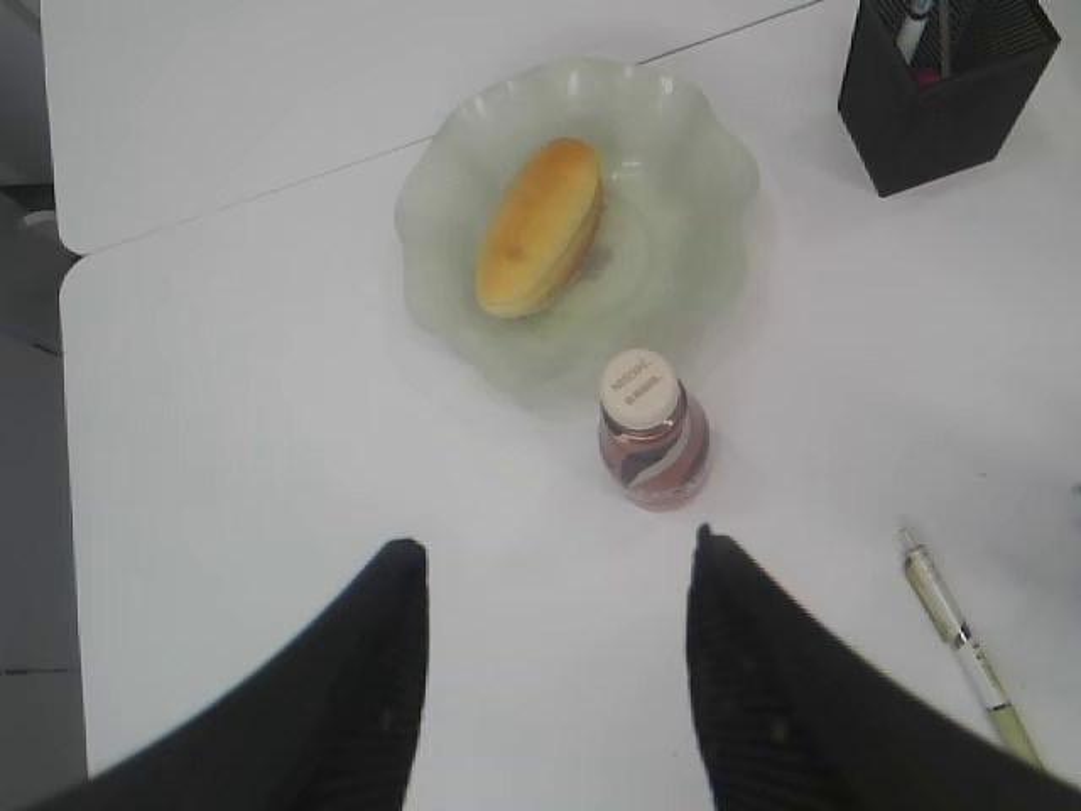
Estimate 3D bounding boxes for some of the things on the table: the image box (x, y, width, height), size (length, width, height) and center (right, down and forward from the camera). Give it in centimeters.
1. glass bottle with white cap: [600, 350, 111, 160], [4.7, 4.6, 16.6], [5.9, 2.4, 41.2] cm

